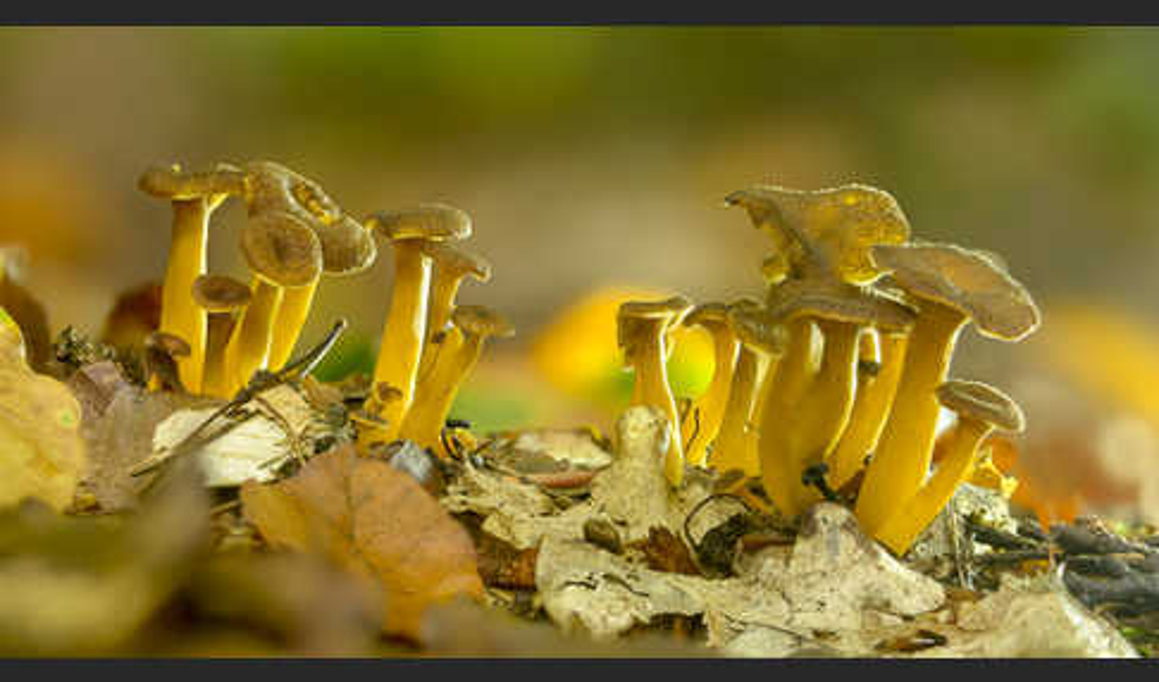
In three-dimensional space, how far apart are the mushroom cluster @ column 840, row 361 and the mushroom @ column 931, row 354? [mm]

19 mm.

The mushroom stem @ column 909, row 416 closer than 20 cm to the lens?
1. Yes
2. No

2.

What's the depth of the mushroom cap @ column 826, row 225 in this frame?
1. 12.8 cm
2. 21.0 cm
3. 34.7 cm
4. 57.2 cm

3.

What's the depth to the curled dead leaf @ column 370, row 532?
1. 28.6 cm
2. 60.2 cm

1.

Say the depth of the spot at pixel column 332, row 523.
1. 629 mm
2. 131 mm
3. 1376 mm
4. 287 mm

4.

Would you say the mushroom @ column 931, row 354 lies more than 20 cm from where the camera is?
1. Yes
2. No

1.

